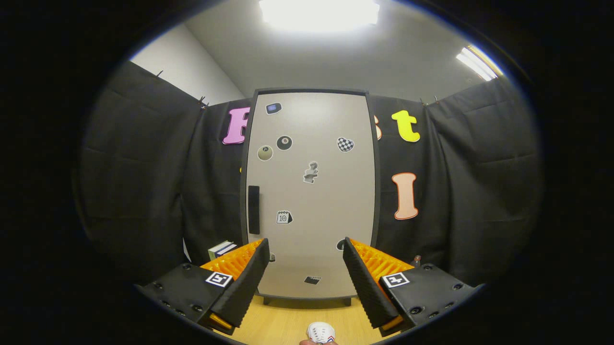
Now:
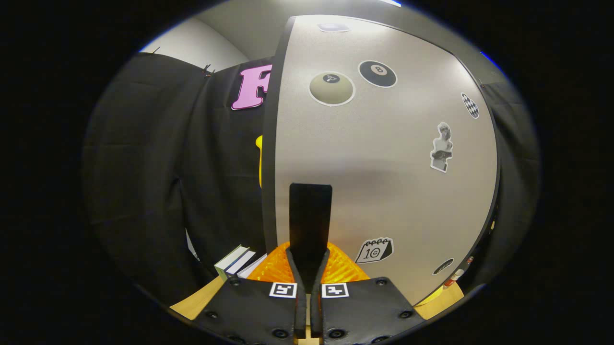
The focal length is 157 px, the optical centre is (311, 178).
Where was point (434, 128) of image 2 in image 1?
[307, 165]
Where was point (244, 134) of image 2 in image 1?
[232, 163]
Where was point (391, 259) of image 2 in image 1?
[293, 223]
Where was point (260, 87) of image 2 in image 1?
[243, 127]
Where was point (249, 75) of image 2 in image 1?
[235, 115]
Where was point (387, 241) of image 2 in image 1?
[288, 213]
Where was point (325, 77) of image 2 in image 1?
[263, 148]
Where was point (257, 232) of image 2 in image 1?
[240, 235]
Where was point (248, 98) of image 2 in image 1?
[235, 136]
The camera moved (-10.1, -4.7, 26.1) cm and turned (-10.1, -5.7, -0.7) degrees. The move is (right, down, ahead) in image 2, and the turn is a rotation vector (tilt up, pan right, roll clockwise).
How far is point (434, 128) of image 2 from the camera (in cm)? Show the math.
In image 1: (307, 165)
Lens distortion: too large to triangulate
Estimated depth ≈ 12.3 cm
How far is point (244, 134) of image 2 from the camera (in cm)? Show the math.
In image 1: (232, 163)
Lens distortion: too large to triangulate
Estimated depth ≈ 61.3 cm
